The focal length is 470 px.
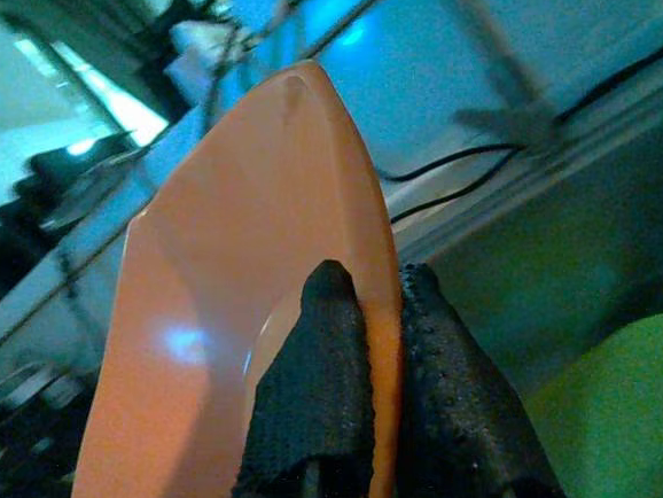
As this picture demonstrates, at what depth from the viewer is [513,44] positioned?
15.99 inches

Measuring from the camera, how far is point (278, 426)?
5.9 cm

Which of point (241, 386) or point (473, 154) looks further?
point (473, 154)

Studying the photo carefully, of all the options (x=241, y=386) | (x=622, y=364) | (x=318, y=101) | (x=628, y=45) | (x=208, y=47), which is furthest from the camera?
(x=208, y=47)

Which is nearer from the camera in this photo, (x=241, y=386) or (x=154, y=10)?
(x=241, y=386)

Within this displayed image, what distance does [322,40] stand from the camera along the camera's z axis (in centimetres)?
43.1

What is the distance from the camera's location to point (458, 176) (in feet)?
1.47

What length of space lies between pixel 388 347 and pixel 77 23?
0.61m

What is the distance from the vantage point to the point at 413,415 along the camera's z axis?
0.06 meters

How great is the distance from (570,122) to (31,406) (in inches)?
29.24

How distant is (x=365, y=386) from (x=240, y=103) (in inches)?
5.11

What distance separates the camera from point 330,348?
0.215ft

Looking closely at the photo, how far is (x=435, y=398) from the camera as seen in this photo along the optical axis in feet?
0.20

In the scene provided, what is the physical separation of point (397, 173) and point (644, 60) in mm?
234

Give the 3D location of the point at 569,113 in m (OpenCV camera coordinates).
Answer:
(0.216, -0.123, 0.408)

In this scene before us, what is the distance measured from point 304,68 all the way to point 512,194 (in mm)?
305

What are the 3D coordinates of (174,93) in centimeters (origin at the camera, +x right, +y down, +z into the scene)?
(-18.4, -18.3, 54.3)

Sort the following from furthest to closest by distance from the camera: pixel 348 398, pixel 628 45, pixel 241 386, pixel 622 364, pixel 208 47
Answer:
1. pixel 208 47
2. pixel 628 45
3. pixel 622 364
4. pixel 241 386
5. pixel 348 398

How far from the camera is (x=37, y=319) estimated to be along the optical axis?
67.5 cm

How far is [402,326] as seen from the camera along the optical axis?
0.242ft

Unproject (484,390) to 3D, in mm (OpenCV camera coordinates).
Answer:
(21, 19, 61)

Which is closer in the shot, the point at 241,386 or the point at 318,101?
the point at 318,101

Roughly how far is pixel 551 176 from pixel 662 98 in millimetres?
94
